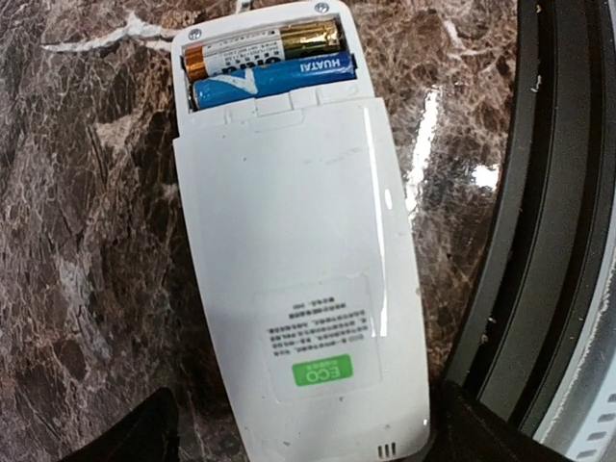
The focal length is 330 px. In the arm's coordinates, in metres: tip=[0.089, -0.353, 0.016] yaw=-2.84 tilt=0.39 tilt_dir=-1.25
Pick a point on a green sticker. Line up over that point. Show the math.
Green sticker: pixel (337, 368)
Going straight down, the gripper lands at: (307, 407)
Error right in the picture ≈ 0.007 m
Error up in the picture ≈ 0.021 m
Picture right, in the arm's axes = (cos(yaw), sin(yaw)) = (cos(-2.84), sin(-2.84)) = (-0.955, -0.297)
Picture up, in the arm's axes = (-sin(yaw), cos(yaw)) = (0.297, -0.955)
Move = error right × picture right + error up × picture up = 0.007 × (-0.955, -0.297) + 0.021 × (0.297, -0.955) = (0.000, -0.022) m
Target = tip + move = (0.089, -0.353) + (0.000, -0.022) = (0.089, -0.375) m
Distance to move = √(0.000² + (-0.022)²) = 0.022 m
Lined up before the move (within 0.02 m)? 0.022 ≥ 0.02, so no
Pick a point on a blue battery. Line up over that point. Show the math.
Blue battery: pixel (281, 77)
Going straight down, the gripper lands at: (307, 407)
Error right in the picture ≈ -0.006 m
Error up in the picture ≈ 0.093 m
Picture right, in the arm's axes = (cos(yaw), sin(yaw)) = (cos(-2.84), sin(-2.84)) = (-0.955, -0.297)
Picture up, in the arm's axes = (-sin(yaw), cos(yaw)) = (0.297, -0.955)
Move = error right × picture right + error up × picture up = -0.006 × (-0.955, -0.297) + 0.093 × (0.297, -0.955) = (0.033, -0.087) m
Target = tip + move = (0.089, -0.353) + (0.033, -0.087) = (0.122, -0.440) m
Distance to move = √(0.033² + (-0.087)²) = 0.093 m
Lined up before the move (within 0.02 m)? 0.093 ≥ 0.02, so no
